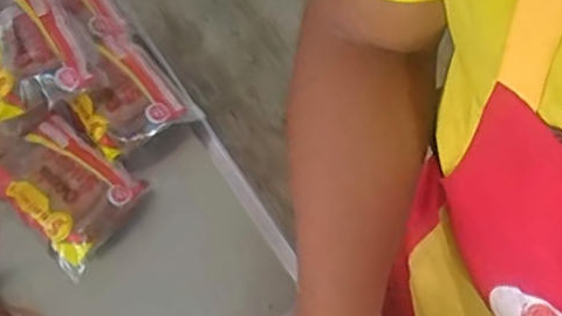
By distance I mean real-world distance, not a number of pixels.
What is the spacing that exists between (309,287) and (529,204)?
18.0 cm

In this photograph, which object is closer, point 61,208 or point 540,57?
point 540,57

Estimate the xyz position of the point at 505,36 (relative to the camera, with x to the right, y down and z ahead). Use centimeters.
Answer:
(10.1, -5.5, 31.2)

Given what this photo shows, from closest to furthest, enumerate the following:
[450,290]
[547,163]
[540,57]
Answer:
[540,57] < [547,163] < [450,290]

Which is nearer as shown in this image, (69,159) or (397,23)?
(397,23)

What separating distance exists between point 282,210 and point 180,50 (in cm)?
50.4

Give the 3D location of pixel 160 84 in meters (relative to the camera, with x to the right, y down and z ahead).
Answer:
(-0.124, -0.076, 0.702)

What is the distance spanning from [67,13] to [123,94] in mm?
110

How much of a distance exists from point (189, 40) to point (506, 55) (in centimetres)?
148.7

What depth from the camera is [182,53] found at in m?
1.734

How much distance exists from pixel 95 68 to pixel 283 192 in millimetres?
941

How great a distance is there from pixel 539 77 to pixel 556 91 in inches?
0.40

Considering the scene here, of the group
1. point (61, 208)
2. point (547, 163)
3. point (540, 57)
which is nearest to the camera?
point (540, 57)

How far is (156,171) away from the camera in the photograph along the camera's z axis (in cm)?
74.6

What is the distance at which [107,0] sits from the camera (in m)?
0.749

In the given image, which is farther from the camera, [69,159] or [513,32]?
[69,159]

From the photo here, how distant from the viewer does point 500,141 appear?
1.143 ft

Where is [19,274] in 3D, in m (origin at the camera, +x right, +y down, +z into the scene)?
(-0.270, 0.120, 0.696)

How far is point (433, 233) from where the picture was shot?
60.9 cm

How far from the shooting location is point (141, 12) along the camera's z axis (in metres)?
1.738

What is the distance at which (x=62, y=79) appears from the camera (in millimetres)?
664

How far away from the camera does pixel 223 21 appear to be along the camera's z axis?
180.5cm

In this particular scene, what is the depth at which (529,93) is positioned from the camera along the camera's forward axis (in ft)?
1.040
